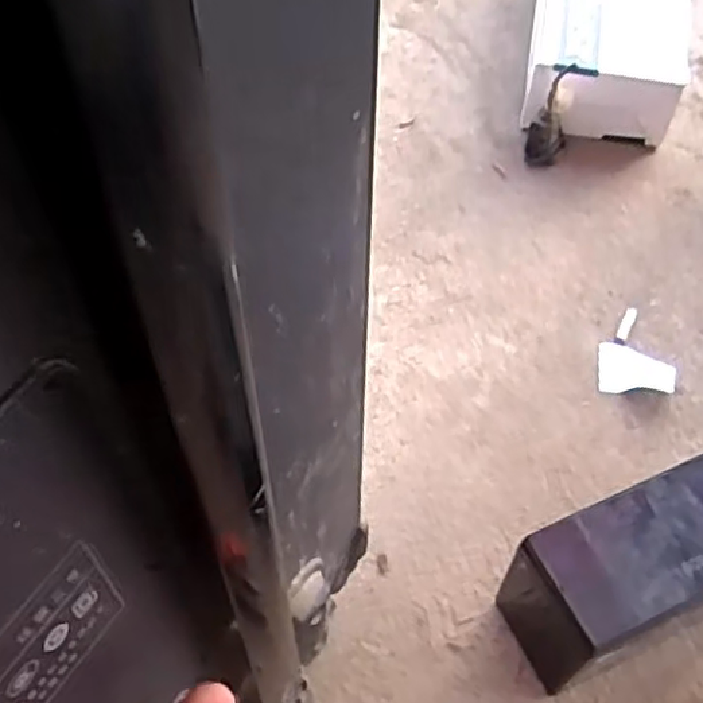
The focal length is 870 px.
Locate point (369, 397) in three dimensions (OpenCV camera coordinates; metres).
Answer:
(0.012, 0.031, 0.559)

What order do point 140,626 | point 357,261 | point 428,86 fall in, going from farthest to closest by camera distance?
1. point 428,86
2. point 357,261
3. point 140,626

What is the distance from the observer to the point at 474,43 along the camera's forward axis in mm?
737

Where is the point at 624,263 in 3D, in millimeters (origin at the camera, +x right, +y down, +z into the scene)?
(192, -61, 611)

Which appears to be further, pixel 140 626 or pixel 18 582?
pixel 140 626

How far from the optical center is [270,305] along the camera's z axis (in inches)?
8.73

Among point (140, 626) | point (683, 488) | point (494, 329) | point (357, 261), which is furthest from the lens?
point (494, 329)

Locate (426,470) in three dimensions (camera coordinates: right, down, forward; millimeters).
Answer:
(46, 74, 528)

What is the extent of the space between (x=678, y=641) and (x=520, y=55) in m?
0.480

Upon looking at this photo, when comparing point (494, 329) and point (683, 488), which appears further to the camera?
point (494, 329)

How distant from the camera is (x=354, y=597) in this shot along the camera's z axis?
48.4cm

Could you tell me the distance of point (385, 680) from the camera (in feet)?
1.502

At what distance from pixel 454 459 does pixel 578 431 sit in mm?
83

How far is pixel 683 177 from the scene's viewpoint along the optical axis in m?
0.657

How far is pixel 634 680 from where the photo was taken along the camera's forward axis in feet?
1.493

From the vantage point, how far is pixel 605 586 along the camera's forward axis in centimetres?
39.5

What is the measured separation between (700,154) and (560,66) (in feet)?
0.446

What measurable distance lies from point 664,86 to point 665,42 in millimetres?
40

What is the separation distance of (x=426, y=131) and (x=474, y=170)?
0.173 ft

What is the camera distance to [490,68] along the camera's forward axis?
721mm

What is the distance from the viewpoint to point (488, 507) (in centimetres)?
51.4

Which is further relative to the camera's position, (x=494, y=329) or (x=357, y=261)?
(x=494, y=329)

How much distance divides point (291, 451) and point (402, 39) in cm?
54.4
